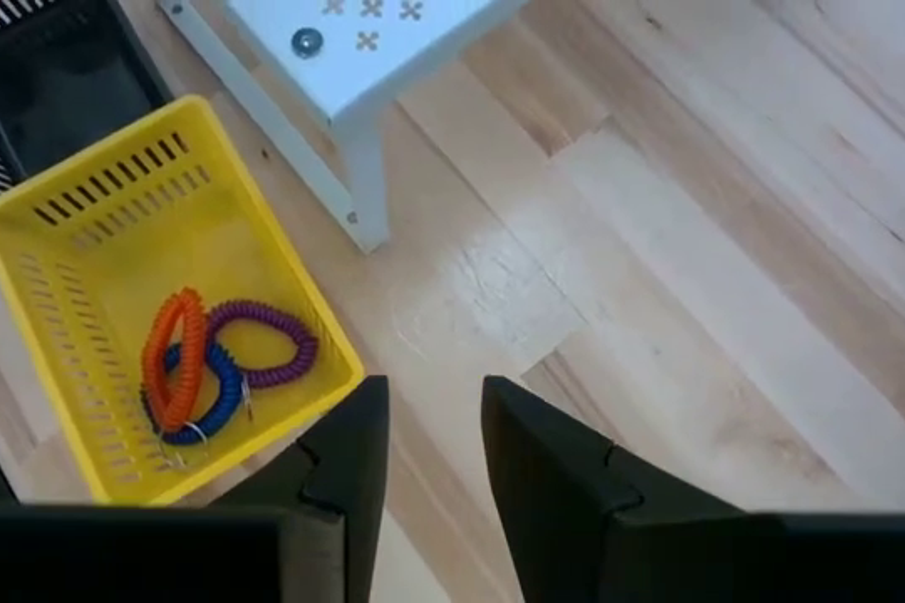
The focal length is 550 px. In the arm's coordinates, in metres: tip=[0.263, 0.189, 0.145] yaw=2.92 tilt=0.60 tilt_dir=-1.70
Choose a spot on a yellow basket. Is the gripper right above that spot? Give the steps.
Yellow basket: at (143, 220)
Where the gripper would land: (427, 421)
Offset right in the image: about -0.148 m
Offset up in the image: about 0.104 m
Image right, in the arm's axes = (cos(yaw), sin(yaw)) = (cos(2.92), sin(2.92)) = (-0.976, 0.220)
Image up, in the arm's axes = (-sin(yaw), cos(yaw)) = (-0.220, -0.976)
Move = offset right * image right + offset up * image up = -0.148 * (-0.976, 0.220) + 0.104 * (-0.220, -0.976) = (0.122, -0.134) m
Target = tip + move = (0.263, 0.189) + (0.122, -0.134) = (0.385, 0.055) m
Length of the move = sqrt(0.122^2 + (-0.134)^2) = 0.181 m
Lined up (within 0.02 m)? 0.181 >= 0.02, so no
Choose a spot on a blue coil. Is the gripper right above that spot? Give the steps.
Blue coil: at (218, 416)
Where the gripper would land: (427, 421)
Offset right in the image: about -0.097 m
Offset up in the image: about 0.002 m
Image right, in the arm's axes = (cos(yaw), sin(yaw)) = (cos(2.92), sin(2.92)) = (-0.976, 0.220)
Image up, in the arm's axes = (-sin(yaw), cos(yaw)) = (-0.220, -0.976)
Move = offset right * image right + offset up * image up = -0.097 * (-0.976, 0.220) + 0.002 * (-0.220, -0.976) = (0.094, -0.023) m
Target = tip + move = (0.263, 0.189) + (0.094, -0.023) = (0.357, 0.166) m
Length of the move = sqrt(0.094^2 + (-0.023)^2) = 0.097 m
Lined up (within 0.02 m)? 0.097 >= 0.02, so no
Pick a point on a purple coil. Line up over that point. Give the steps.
Purple coil: at (233, 310)
Where the gripper would land: (427, 421)
Offset right in the image: about -0.095 m
Offset up in the image: about 0.053 m
Image right, in the arm's axes = (cos(yaw), sin(yaw)) = (cos(2.92), sin(2.92)) = (-0.976, 0.220)
Image up, in the arm's axes = (-sin(yaw), cos(yaw)) = (-0.220, -0.976)
Move = offset right * image right + offset up * image up = -0.095 * (-0.976, 0.220) + 0.053 * (-0.220, -0.976) = (0.081, -0.073) m
Target = tip + move = (0.263, 0.189) + (0.081, -0.073) = (0.344, 0.116) m
Length of the move = sqrt(0.081^2 + (-0.073)^2) = 0.109 m
Lined up before the move (within 0.02 m)? 0.109 >= 0.02, so no
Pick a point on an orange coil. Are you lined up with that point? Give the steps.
Orange coil: at (170, 401)
Where the gripper would land: (427, 421)
Offset right in the image: about -0.122 m
Offset up in the image: about 0.008 m
Image right, in the arm's axes = (cos(yaw), sin(yaw)) = (cos(2.92), sin(2.92)) = (-0.976, 0.220)
Image up, in the arm's axes = (-sin(yaw), cos(yaw)) = (-0.220, -0.976)
Move = offset right * image right + offset up * image up = -0.122 * (-0.976, 0.220) + 0.008 * (-0.220, -0.976) = (0.117, -0.035) m
Target = tip + move = (0.263, 0.189) + (0.117, -0.035) = (0.380, 0.154) m
Length of the move = sqrt(0.117^2 + (-0.035)^2) = 0.122 m
Lined up (within 0.02 m)? 0.122 >= 0.02, so no
